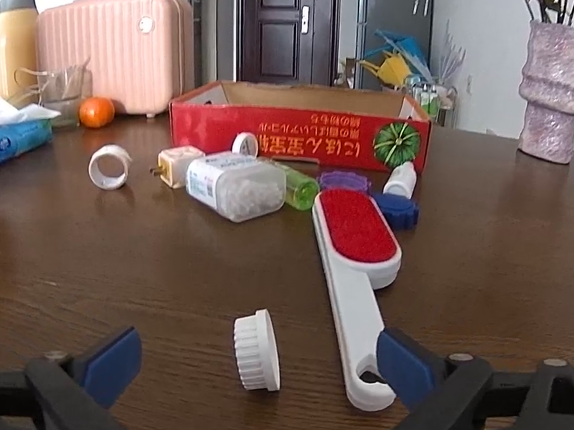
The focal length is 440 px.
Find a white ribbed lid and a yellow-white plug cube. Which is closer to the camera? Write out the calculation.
White ribbed lid: at (257, 350), depth ~ 19.8 cm
Yellow-white plug cube: at (178, 165), depth ~ 45.6 cm
Depths: 19.8 < 45.6
Closer: white ribbed lid
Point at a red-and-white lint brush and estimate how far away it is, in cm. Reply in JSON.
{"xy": [357, 271], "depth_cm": 28.3}
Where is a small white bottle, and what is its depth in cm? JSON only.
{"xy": [400, 178], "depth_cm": 42.7}
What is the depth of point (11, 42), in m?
0.75
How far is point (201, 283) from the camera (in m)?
0.30
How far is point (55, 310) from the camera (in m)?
0.27
